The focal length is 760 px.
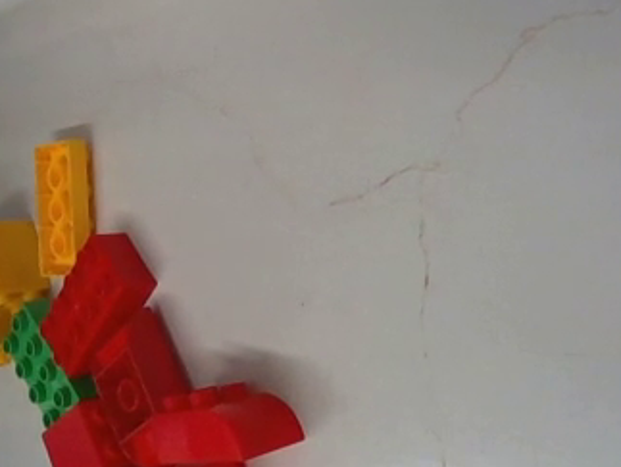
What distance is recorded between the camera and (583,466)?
0.206m

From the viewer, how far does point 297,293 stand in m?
0.270

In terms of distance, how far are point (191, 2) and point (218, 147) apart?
0.195 feet

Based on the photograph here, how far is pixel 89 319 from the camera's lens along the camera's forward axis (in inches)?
12.54

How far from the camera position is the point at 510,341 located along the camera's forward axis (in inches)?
8.61

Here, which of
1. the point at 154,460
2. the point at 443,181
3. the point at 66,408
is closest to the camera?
the point at 443,181

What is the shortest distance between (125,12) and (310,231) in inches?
5.54

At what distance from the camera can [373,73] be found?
24.6 centimetres

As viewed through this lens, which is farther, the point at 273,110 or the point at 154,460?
the point at 154,460

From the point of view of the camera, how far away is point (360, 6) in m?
0.248

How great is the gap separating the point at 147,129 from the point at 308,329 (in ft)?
0.387

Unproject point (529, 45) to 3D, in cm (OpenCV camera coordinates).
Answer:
(5.9, -5.1, 21.3)

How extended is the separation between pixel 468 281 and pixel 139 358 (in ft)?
0.461

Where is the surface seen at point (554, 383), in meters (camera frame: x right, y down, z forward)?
(0.066, 0.041, 0.211)

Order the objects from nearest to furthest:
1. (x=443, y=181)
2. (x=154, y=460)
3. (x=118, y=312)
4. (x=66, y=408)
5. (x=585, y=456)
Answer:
(x=585, y=456) < (x=443, y=181) < (x=154, y=460) < (x=118, y=312) < (x=66, y=408)

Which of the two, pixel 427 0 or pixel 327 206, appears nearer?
pixel 427 0

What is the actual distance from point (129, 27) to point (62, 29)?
0.178 ft

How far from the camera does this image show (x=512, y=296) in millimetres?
218

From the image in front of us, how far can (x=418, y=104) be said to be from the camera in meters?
0.236

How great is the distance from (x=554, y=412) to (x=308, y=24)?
0.485ft

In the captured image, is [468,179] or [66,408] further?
[66,408]

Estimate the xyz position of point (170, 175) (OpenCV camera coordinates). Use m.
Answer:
(-0.059, -0.024, 0.313)

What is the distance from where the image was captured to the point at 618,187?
199 mm
